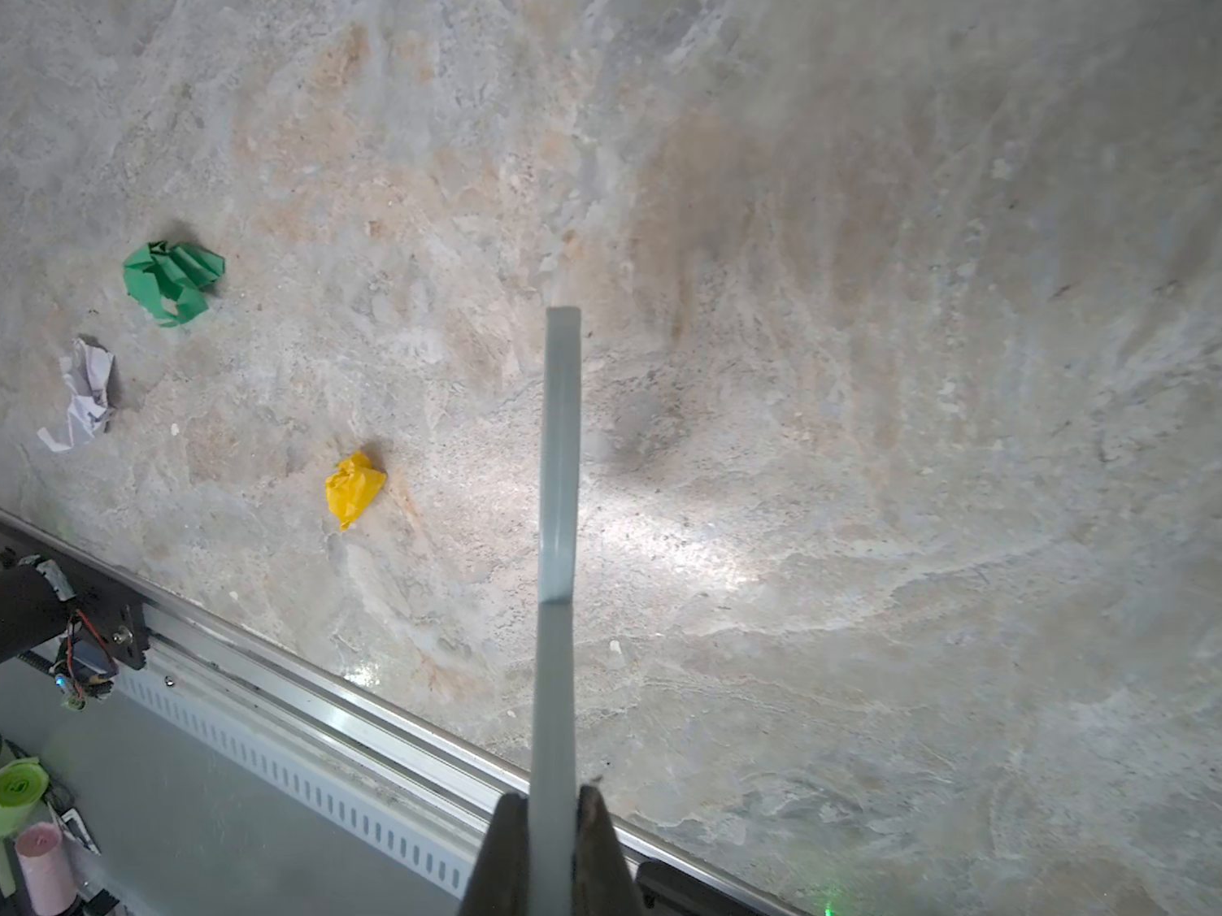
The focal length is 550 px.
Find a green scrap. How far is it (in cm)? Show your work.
Position in the image: (170, 272)
Edge pixels: (126, 259), (205, 298)
Apparent span = sqrt((205 - 126)^2 + (298 - 259)^2) = 88 px
Physical span: about 4.6 cm
Depth = focal length * physical span / apparent span = 550 * 4.6 / 88 = 28.8 cm
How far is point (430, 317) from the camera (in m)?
0.25
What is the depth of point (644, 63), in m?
0.19
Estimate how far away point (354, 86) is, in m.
0.23
